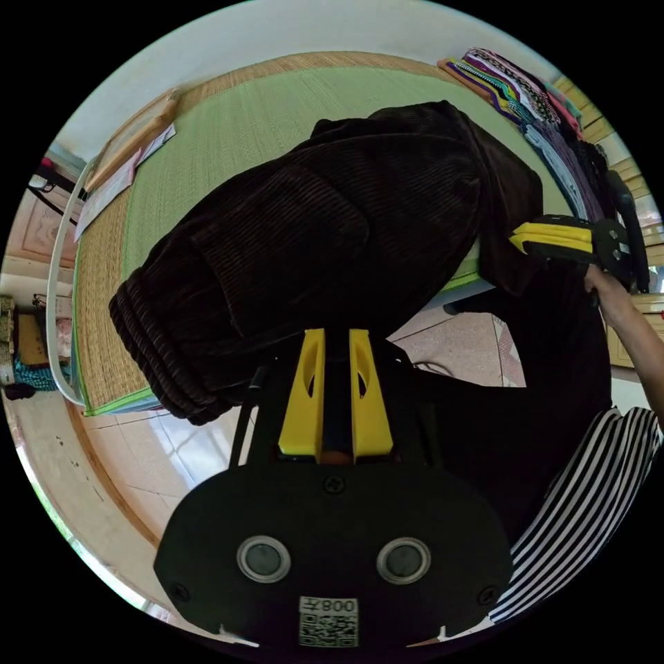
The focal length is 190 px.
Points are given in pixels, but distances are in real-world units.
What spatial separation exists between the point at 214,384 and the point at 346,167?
0.262 metres

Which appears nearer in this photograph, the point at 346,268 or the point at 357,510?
the point at 357,510

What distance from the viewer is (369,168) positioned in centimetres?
16.8

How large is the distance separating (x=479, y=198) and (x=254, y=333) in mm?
346

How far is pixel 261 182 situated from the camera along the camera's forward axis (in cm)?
16.8

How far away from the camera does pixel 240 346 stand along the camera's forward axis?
16.8 centimetres

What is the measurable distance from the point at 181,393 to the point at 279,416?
15.1 cm

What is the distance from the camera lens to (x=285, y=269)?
0.176 m

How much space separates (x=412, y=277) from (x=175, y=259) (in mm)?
259

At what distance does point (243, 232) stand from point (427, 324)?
0.857m

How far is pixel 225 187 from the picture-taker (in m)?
0.171

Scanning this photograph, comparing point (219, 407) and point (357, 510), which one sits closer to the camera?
point (357, 510)

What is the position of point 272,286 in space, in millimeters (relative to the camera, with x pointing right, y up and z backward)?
(-58, 49, -175)

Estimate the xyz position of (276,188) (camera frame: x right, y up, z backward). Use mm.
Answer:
(-62, 159, -166)

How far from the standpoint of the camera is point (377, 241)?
7.17 inches

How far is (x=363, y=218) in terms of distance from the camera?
172mm

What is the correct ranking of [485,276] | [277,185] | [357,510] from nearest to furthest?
[357,510] → [277,185] → [485,276]

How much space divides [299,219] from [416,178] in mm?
157

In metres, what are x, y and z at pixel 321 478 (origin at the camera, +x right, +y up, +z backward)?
(-0.004, -0.041, -0.048)

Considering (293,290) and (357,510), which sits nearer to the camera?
(357,510)

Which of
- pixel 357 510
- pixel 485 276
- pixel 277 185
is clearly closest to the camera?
pixel 357 510

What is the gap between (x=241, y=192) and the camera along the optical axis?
0.561 ft

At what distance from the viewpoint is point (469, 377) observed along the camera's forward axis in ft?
2.850
